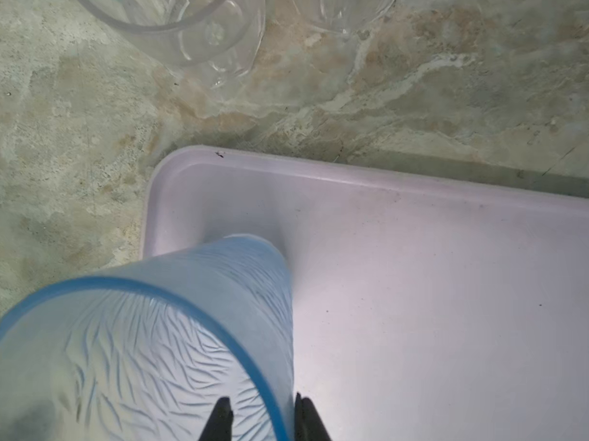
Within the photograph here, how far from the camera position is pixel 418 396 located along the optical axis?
215 mm

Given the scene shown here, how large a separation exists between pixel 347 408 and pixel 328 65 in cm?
20.6

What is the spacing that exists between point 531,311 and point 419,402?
3.36 inches

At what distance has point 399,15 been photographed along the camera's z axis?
208mm

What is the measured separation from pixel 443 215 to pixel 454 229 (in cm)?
1.0

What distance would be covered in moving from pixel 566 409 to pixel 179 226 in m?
0.263

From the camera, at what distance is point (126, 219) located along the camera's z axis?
0.696 ft

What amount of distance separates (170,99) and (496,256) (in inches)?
8.81

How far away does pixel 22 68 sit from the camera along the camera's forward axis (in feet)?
0.678

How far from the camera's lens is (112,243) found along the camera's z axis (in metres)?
0.212

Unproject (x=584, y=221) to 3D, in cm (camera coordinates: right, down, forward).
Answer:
(17.0, 0.1, 21.3)

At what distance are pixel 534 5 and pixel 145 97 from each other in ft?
0.788

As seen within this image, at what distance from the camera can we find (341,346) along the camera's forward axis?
0.700ft

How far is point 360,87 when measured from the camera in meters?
0.209

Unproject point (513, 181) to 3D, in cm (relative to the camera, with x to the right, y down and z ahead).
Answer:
(13.0, -2.2, 21.3)

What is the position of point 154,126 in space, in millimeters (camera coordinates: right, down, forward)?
(-94, -59, 210)

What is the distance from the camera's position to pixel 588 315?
8.40 inches

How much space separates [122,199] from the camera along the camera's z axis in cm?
21.2
